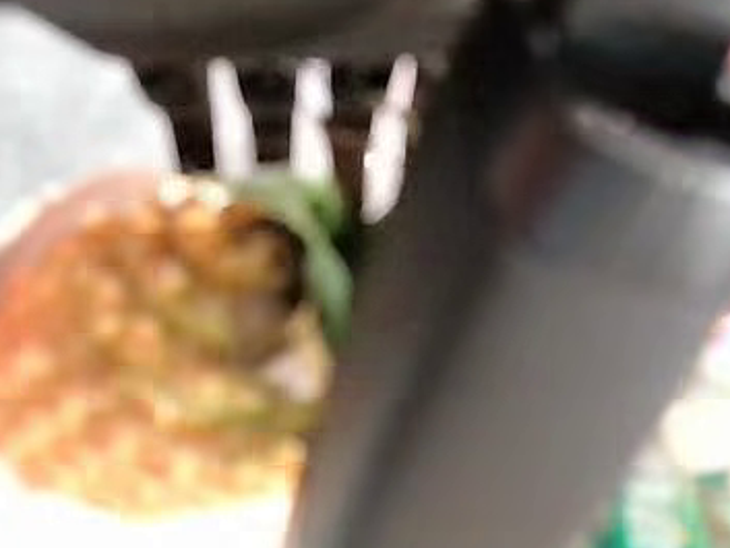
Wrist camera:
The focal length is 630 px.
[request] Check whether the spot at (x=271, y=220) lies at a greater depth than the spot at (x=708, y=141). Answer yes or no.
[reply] Yes
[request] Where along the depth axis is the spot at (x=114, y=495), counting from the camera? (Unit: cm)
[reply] 14.2cm
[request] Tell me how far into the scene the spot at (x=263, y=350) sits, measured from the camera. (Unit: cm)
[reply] 13.1cm
